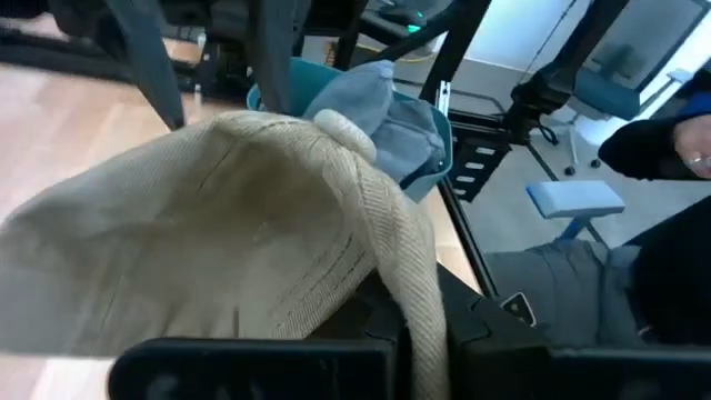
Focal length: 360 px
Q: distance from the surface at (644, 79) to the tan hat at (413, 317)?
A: approximately 2.991 m
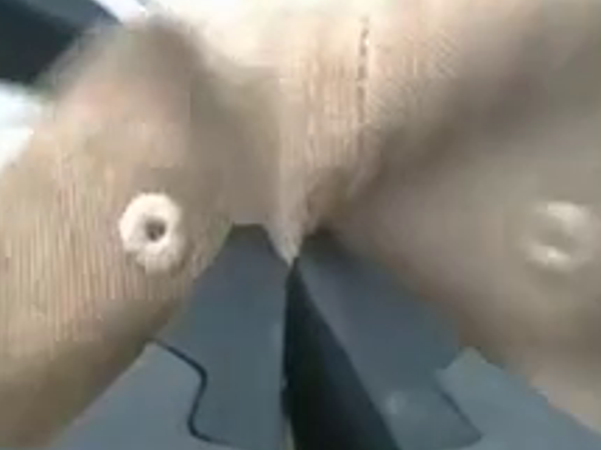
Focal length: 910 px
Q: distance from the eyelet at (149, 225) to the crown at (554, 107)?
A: approximately 0.050 m
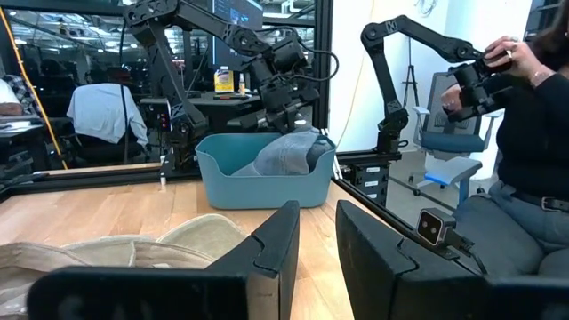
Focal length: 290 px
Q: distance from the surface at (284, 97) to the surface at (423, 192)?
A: approximately 2.702 m
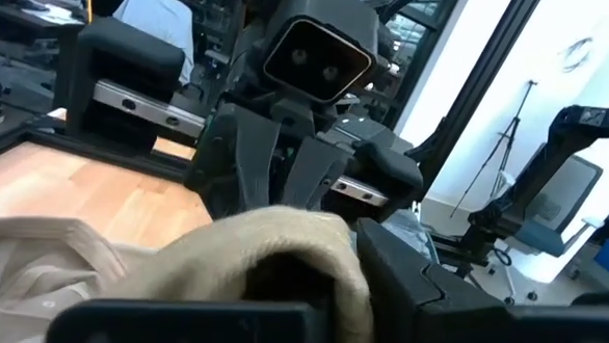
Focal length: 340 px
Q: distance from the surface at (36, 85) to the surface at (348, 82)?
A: approximately 2.869 m
